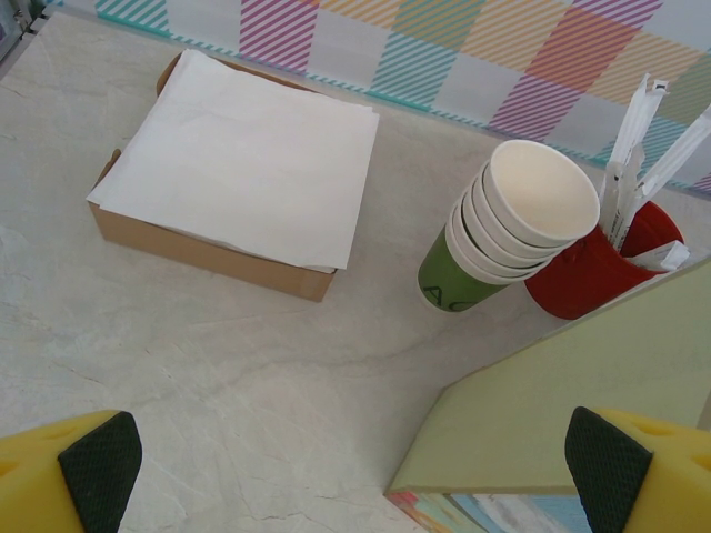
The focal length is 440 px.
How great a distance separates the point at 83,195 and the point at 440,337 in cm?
36.2

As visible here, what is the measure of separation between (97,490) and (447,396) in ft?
1.06

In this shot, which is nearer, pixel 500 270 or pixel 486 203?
pixel 486 203

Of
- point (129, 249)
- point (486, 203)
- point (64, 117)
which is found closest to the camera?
point (486, 203)

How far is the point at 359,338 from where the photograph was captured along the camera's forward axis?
405mm

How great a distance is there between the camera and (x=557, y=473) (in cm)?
17.3

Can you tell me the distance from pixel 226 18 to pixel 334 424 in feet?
1.56

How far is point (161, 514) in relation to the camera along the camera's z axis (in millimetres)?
305

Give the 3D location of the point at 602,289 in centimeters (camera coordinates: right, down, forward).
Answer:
(24.4, 2.1, 41.6)

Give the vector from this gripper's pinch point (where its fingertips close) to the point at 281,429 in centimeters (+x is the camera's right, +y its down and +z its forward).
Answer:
(-5.5, 9.5, 25.9)

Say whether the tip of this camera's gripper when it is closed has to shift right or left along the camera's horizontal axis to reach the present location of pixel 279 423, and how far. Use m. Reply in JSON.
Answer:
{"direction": "left", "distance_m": 0.057}

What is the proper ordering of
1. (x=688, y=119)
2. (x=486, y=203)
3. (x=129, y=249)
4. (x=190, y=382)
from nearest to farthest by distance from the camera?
1. (x=486, y=203)
2. (x=190, y=382)
3. (x=129, y=249)
4. (x=688, y=119)

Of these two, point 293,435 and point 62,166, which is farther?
point 62,166

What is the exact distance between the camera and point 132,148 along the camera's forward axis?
365 mm

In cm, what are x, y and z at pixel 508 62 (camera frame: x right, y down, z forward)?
(19.5, -25.2, 53.0)

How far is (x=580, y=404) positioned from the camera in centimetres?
19.3

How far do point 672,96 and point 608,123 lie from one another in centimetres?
7.4

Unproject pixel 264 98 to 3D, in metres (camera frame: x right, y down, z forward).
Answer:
(-0.084, -0.169, 0.433)

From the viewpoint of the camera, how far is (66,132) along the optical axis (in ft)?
1.40

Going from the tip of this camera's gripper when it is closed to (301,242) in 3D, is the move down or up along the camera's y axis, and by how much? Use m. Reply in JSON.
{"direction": "up", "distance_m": 0.056}

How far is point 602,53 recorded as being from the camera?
1.669 ft

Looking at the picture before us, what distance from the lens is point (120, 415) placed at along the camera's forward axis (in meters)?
0.09

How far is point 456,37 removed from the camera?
0.51m

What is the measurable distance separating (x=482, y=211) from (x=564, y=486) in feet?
0.63

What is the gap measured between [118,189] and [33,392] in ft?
0.54

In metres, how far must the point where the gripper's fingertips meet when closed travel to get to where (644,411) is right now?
0.12

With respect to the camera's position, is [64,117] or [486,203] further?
[64,117]
